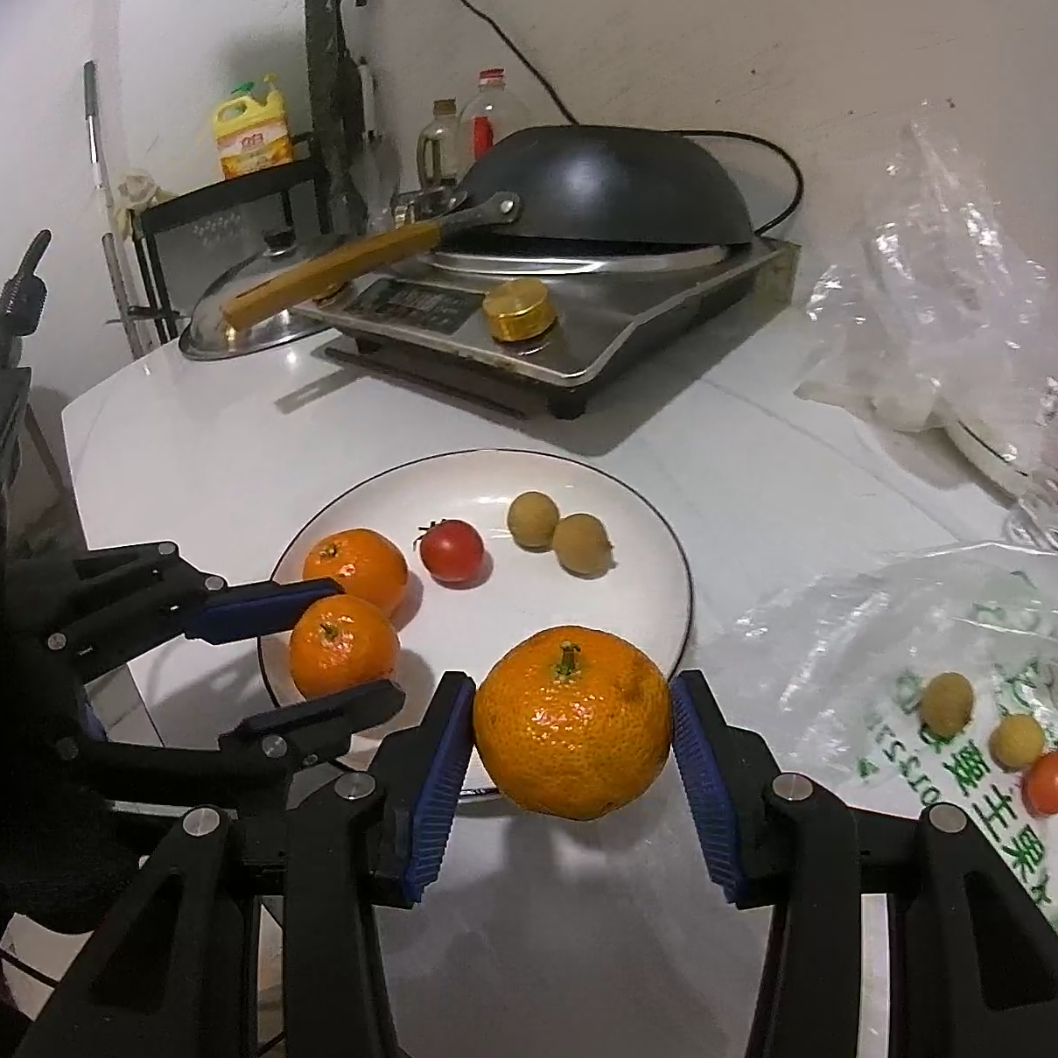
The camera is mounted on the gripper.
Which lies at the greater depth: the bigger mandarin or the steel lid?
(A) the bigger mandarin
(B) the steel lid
(B) the steel lid
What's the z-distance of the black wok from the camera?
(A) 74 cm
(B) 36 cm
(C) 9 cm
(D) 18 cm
(B) 36 cm
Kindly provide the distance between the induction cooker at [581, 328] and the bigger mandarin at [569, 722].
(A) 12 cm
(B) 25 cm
(B) 25 cm
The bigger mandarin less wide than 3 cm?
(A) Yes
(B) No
(B) No
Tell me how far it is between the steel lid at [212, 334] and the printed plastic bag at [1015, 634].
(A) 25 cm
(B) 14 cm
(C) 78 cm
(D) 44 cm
(C) 78 cm
